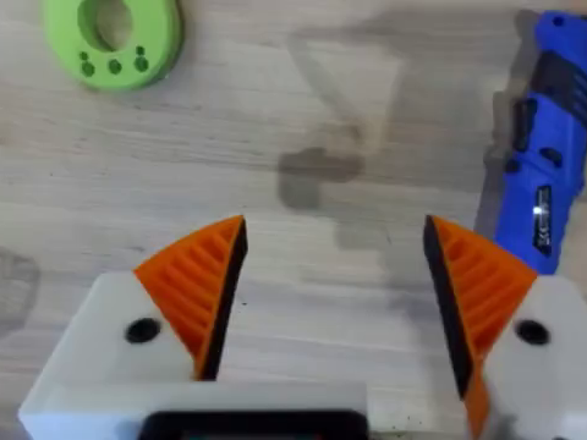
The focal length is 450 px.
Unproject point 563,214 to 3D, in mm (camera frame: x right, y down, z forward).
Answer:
(183, -4, 290)

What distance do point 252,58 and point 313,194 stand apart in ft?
0.359

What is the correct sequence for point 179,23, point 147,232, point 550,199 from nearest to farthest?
1. point 550,199
2. point 179,23
3. point 147,232

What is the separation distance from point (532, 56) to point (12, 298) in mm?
460

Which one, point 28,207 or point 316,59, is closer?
point 316,59

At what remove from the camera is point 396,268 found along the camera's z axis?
0.357m

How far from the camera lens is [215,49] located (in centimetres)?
32.3

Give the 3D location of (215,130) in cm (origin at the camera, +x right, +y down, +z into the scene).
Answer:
(-5.8, -6.8, 34.1)

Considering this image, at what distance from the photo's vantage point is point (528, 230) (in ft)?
0.958

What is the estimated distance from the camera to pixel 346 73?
0.317 metres

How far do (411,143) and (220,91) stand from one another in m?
0.146

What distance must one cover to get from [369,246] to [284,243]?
6.9cm

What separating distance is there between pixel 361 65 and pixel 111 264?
0.258m

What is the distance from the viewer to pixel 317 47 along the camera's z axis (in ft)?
1.029

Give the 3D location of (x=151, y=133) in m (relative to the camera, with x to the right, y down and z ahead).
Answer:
(-0.107, -0.065, 0.347)

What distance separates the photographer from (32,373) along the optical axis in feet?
1.417

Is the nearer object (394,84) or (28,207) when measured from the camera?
(394,84)

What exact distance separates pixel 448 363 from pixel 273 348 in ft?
0.499

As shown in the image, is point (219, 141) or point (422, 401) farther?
point (422, 401)

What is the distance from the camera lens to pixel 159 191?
36.1 centimetres

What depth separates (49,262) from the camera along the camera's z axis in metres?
0.392

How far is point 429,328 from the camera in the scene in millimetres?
370

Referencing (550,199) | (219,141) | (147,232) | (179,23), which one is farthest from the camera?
(147,232)
